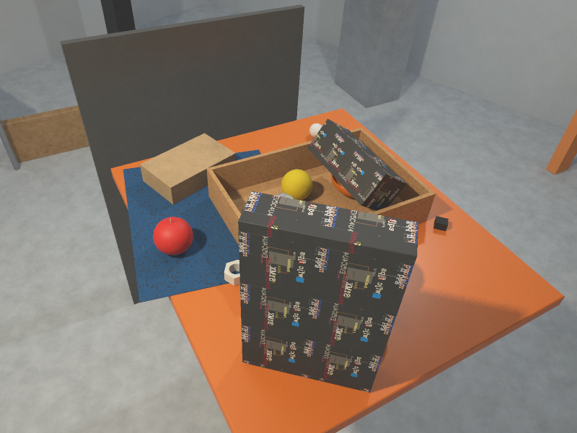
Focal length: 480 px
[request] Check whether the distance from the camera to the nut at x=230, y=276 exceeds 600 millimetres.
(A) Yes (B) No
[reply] (A)
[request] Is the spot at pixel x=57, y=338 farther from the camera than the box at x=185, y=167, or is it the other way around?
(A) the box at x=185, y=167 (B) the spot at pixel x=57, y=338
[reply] (B)
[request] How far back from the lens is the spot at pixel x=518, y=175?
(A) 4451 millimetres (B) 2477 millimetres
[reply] (B)
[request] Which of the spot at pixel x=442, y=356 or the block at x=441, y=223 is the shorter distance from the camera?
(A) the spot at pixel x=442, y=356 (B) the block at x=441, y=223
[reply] (A)
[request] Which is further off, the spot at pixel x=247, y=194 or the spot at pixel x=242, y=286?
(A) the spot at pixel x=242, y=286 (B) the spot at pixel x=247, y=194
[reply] (B)
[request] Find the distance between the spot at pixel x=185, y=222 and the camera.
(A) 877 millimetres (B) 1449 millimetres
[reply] (A)
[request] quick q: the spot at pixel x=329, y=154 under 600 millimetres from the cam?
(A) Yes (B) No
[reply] (B)
